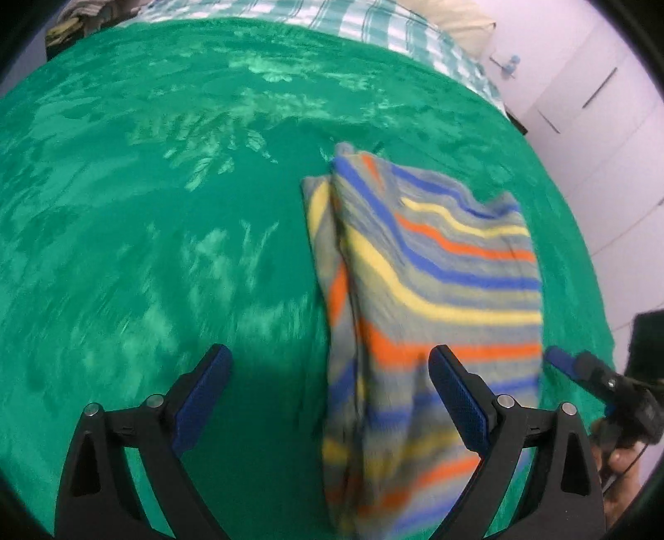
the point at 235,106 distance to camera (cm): 19
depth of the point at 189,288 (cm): 12
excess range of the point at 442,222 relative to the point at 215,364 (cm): 9
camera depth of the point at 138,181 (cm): 13
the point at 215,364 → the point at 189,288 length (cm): 5
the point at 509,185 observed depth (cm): 31
